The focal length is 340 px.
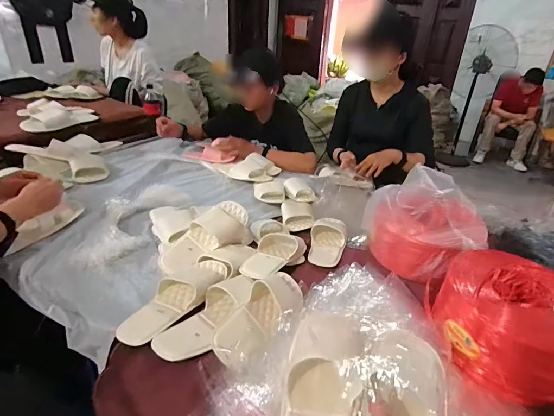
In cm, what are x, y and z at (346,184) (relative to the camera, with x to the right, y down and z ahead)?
(27.1, -8.9, 128.4)

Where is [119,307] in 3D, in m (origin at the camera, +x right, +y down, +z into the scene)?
(-0.331, 0.210, 0.748)

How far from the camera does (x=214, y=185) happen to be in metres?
1.261

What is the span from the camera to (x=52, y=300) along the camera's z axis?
78.6cm

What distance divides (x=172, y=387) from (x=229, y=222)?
1.301ft

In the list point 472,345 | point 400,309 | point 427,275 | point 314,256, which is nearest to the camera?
point 472,345

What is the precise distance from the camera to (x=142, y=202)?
1076mm

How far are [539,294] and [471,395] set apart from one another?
0.231 m

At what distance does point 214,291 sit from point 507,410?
55.6 cm

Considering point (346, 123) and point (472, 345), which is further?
point (346, 123)

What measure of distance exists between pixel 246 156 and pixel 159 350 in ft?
3.267

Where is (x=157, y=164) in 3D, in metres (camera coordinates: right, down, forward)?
(-0.476, -0.175, 1.397)

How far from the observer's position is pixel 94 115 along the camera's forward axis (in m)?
1.604

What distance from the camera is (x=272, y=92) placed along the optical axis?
1.641 meters

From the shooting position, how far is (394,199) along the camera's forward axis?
854 mm

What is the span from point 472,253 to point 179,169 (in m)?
1.057

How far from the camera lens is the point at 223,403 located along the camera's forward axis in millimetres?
478

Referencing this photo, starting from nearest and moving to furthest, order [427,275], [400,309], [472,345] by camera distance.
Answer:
[472,345] → [400,309] → [427,275]

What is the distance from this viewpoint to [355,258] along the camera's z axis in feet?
2.930

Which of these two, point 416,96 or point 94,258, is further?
point 416,96

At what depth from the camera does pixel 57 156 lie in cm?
129.1

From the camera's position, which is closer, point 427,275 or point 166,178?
point 427,275

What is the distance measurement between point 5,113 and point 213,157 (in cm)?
85.2
